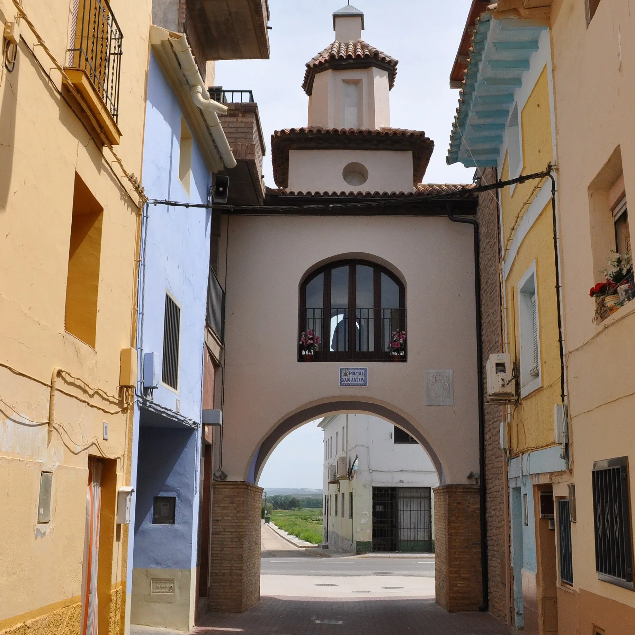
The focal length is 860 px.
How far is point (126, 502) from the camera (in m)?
8.82
